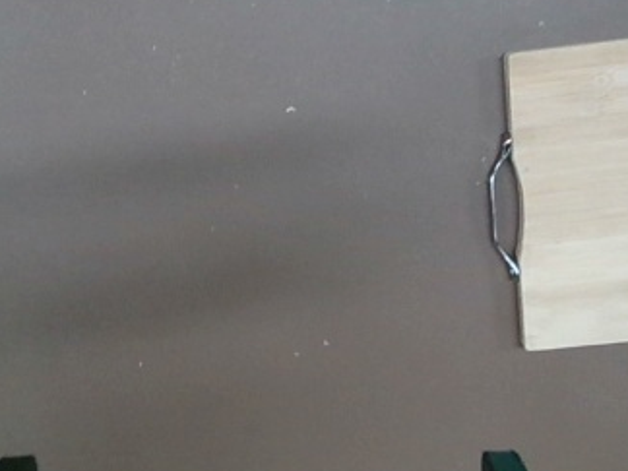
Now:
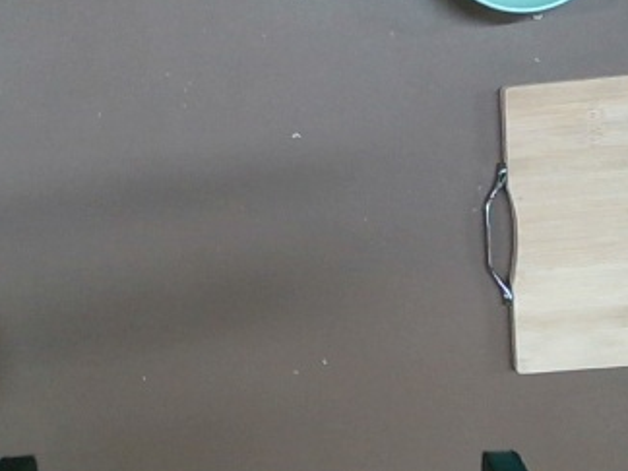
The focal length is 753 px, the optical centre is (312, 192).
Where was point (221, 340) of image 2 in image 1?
[219, 323]
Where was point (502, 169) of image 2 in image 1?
[507, 140]
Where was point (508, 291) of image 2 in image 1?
[515, 266]
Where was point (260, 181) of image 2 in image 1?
[254, 158]
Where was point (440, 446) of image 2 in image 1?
[447, 426]
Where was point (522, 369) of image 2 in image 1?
[530, 346]
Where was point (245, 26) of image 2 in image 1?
out of view
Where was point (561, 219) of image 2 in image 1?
[569, 191]
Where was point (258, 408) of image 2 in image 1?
[259, 391]
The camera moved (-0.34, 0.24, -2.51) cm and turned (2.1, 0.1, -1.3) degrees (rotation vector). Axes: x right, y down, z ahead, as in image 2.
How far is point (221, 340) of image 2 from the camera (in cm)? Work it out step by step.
Same point in image 1: (219, 323)
Lens distortion: small
Without the rotation = (219, 323) rotated by (-2.1, -0.1, 1.3) degrees = (214, 349)
Shift in y = 349 − 340 = 9 px, too small to triangulate
Estimated depth ≈ 63.4 cm
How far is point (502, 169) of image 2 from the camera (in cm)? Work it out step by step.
Same point in image 1: (507, 140)
Lens distortion: small
Without the rotation = (507, 140) rotated by (-2.1, -0.1, 1.3) degrees = (506, 172)
Shift in x = 506 − 502 = 4 px, too small to triangulate
Estimated depth ≈ 59.2 cm
